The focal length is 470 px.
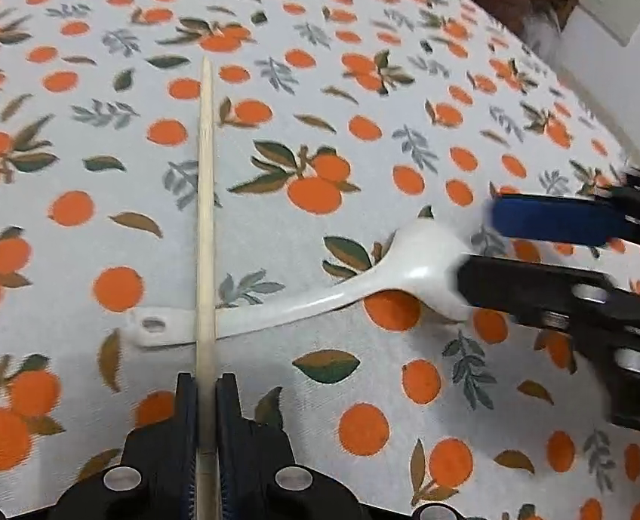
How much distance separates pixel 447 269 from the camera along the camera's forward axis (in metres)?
0.194

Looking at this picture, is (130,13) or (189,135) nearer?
(189,135)

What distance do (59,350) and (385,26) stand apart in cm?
35.2

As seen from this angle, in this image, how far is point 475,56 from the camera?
381 millimetres

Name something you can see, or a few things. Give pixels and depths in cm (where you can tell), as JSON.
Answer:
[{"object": "orange-print tabletop", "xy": [358, 9], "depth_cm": 37.1}, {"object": "wooden chopstick", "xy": [205, 211]}, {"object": "white ladle", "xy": [428, 263], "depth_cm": 19.7}]

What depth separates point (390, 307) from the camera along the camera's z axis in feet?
0.680

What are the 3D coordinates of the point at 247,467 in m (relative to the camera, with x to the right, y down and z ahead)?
(-0.013, 0.041, 0.084)

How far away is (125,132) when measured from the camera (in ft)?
0.726

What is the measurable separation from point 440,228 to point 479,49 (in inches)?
11.09

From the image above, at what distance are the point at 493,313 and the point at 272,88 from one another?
0.592 ft

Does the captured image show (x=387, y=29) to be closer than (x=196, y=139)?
No

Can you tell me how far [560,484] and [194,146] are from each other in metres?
0.250

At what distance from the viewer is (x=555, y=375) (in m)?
0.215

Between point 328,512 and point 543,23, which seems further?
point 543,23

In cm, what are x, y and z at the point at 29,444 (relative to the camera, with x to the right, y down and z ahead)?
(-10.0, 6.7, 13.2)

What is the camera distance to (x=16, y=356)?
0.147 meters

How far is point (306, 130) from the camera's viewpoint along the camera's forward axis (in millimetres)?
256

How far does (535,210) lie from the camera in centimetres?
16.9
